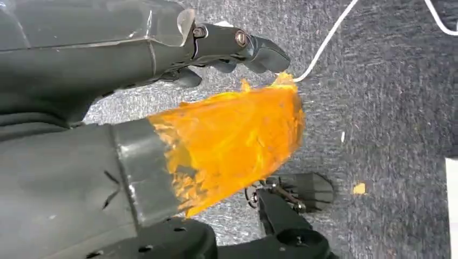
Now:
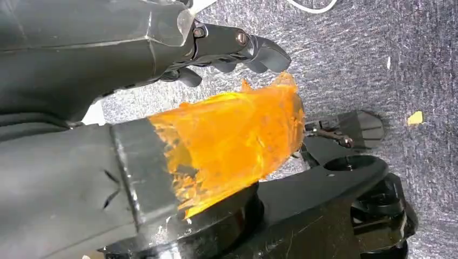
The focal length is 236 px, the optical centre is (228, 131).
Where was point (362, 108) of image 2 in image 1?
[317, 172]
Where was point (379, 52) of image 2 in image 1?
[336, 126]
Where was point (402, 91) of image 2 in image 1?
[351, 163]
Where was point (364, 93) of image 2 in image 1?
[320, 158]
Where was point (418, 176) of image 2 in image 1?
[358, 242]
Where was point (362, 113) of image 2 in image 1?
[317, 176]
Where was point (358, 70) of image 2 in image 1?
[317, 137]
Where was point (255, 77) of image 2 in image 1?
hidden
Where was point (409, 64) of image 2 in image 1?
[358, 141]
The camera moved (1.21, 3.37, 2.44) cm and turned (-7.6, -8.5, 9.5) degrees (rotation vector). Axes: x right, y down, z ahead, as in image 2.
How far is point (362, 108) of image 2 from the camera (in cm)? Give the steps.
In image 1: (317, 172)
Lens distortion: small
With the camera's turn undone = (317, 172) rotated by (7.6, 8.5, -9.5) degrees = (362, 123)
Shift in y = 123 - 108 = 15 px
Pixels from centre = 123 - 131 = -8 px
Depth = (focal length * move down - pixels from centre * move ahead) / shift = (236 * 3.37 - (-8) * 2.44) / 15 = (795.32 - (-19.52)) / 15 = 814.84 / 15 = 54.3 cm
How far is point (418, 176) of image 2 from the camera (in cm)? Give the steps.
In image 1: (358, 242)
Lens distortion: small
With the camera's turn undone = (358, 242) rotated by (7.6, 8.5, -9.5) degrees = (416, 189)
Shift in y = 189 - 176 = 13 px
Pixels from centre = 189 - 131 = 58 px
Depth = (focal length * move down - pixels from centre * move ahead) / shift = (236 * 3.37 - 58 * 2.44) / 13 = (795.32 - 141.52) / 13 = 653.8 / 13 = 50.3 cm
